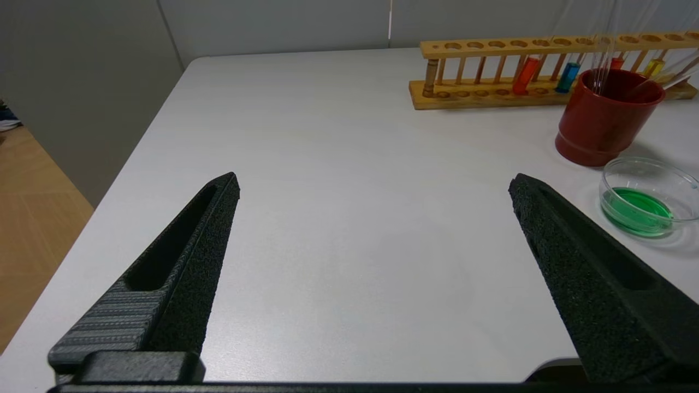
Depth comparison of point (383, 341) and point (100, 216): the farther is point (100, 216).
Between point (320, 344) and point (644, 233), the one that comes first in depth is point (320, 344).
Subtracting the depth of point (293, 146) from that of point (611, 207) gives -10.3 cm.
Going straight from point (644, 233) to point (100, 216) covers 57.3 cm.
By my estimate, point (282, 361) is 27.4 cm from the camera.
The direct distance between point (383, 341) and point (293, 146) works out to 27.3 cm.
